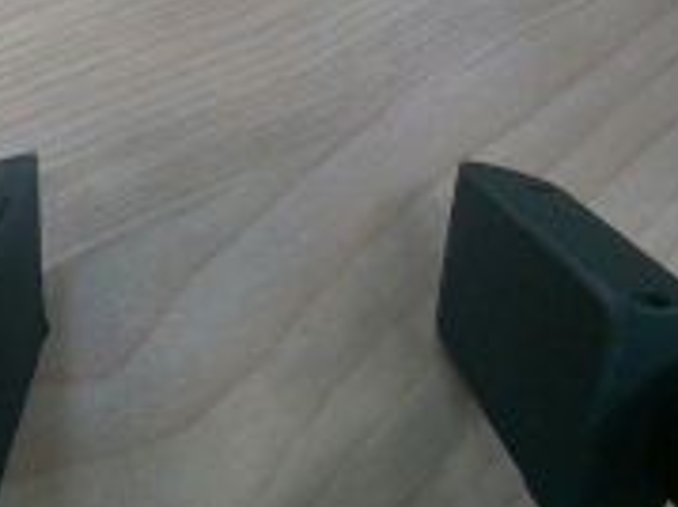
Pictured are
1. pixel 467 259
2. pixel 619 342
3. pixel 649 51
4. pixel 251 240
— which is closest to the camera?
pixel 619 342

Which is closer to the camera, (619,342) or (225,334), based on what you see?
(619,342)

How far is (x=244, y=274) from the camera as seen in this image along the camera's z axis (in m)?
0.114

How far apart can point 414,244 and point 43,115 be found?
5.8cm

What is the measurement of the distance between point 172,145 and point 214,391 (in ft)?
0.124

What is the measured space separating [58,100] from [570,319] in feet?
0.261

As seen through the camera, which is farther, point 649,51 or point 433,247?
point 649,51

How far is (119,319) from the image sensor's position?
4.22 inches

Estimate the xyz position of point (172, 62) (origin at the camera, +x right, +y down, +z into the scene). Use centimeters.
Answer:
(-2.6, -3.0, 12.7)

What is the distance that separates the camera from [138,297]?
0.109 m

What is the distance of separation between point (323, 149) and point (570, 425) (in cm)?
5.9

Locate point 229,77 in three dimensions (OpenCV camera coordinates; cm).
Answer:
(-1.7, -2.8, 12.8)

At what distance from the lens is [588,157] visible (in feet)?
0.447

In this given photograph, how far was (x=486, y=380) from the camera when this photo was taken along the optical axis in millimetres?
99

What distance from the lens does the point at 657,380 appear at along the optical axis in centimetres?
7.7

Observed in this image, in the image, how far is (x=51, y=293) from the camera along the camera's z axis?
10.7 cm

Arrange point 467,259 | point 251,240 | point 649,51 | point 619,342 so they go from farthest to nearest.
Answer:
1. point 649,51
2. point 251,240
3. point 467,259
4. point 619,342

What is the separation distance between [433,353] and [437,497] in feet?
0.061

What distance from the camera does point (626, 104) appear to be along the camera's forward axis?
0.143 m

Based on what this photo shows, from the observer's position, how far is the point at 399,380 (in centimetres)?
11.3

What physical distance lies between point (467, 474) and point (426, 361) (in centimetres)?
1.5

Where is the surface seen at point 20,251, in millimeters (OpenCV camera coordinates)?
(-33, 0, 82)

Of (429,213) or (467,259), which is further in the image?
(429,213)
